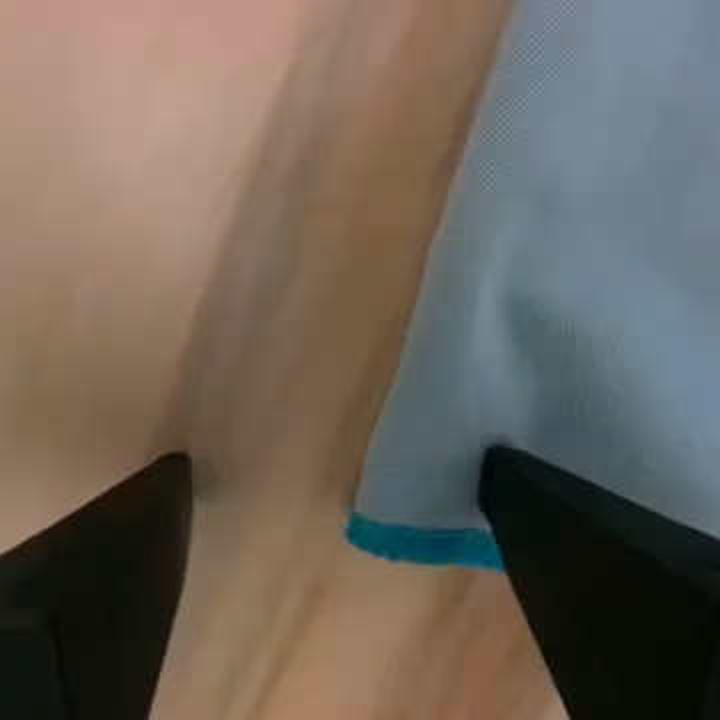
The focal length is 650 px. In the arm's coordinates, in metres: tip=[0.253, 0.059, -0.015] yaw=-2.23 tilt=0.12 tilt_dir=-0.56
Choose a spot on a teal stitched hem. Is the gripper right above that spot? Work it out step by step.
Teal stitched hem: pixel (429, 547)
Where the gripper would land: (337, 480)
Gap right in the image: about 0.015 m
Gap up in the image: about -0.011 m
Image right, in the arm's axes = (cos(yaw), sin(yaw)) = (cos(-2.23), sin(-2.23)) = (-0.612, -0.790)
Image up, in the arm's axes = (-sin(yaw), cos(yaw)) = (0.790, -0.612)
Move = gap right * image right + gap up * image up = 0.015 * (-0.612, -0.790) + (-0.011) * (0.790, -0.612) = (-0.018, -0.005) m
Target = tip + move = (0.253, 0.059) + (-0.018, -0.005) = (0.235, 0.054) m
Distance to move = sqrt((-0.018)^2 + (-0.005)^2) = 0.019 m
Lined up (within 0.02 m)? 0.019 < 0.02, so yes
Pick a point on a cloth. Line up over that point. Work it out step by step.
Cloth: pixel (661, 339)
Where the gripper would land: (337, 480)
Gap right in the image: about 0.049 m
Gap up in the image: about 0.024 m
Image right, in the arm's axes = (cos(yaw), sin(yaw)) = (cos(-2.23), sin(-2.23)) = (-0.612, -0.790)
Image up, in the arm's axes = (-sin(yaw), cos(yaw)) = (0.790, -0.612)
Move = gap right * image right + gap up * image up = 0.049 * (-0.612, -0.790) + 0.024 * (0.790, -0.612) = (-0.011, -0.053) m
Target = tip + move = (0.253, 0.059) + (-0.011, -0.053) = (0.242, 0.006) m
Distance to move = sqrt((-0.011)^2 + (-0.053)^2) = 0.054 m
Lined up before moving (within 0.02 m)? 0.054 >= 0.02, so no
